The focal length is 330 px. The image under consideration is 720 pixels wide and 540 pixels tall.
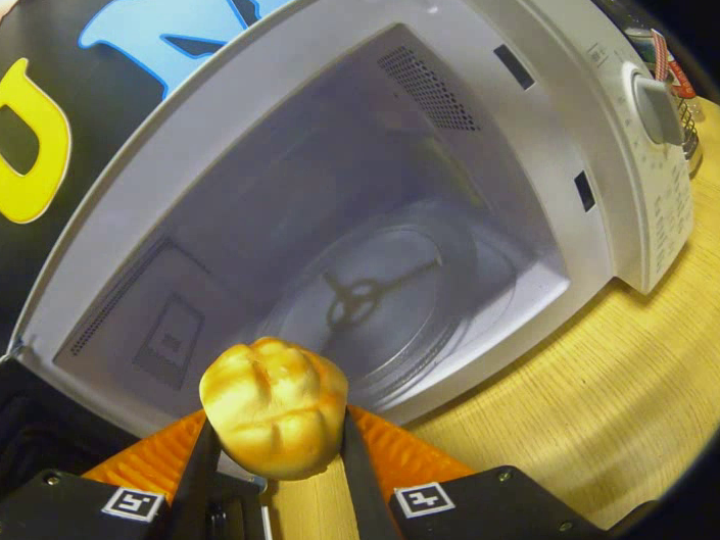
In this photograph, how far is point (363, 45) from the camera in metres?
0.092

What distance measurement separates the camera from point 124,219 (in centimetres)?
9.8

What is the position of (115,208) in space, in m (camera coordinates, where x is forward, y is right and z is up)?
(0.095, -0.086, 0.027)

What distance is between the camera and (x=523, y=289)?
0.629 ft

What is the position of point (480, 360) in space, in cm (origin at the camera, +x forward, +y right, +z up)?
(18.2, 7.3, -5.9)

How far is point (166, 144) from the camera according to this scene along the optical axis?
0.090m

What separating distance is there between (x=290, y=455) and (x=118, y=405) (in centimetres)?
10.9

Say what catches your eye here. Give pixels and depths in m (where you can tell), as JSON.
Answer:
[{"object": "round glass turntable", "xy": [403, 297]}, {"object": "knob", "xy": [657, 108]}, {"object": "golden bread roll", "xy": [275, 406], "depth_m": 0.110}, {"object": "light wooden table", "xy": [649, 379]}, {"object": "white microwave", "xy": [536, 32]}]

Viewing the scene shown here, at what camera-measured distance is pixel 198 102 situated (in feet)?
0.284

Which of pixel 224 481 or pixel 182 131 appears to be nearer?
pixel 182 131

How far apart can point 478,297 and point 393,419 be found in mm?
103

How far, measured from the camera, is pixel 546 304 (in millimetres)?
175

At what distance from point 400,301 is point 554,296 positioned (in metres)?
0.116

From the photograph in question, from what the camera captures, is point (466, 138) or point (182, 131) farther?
point (466, 138)

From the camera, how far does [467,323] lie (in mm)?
202

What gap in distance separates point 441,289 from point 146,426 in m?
0.216

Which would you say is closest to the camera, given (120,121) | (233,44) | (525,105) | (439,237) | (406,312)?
(233,44)

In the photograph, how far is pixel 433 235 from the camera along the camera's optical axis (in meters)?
0.287
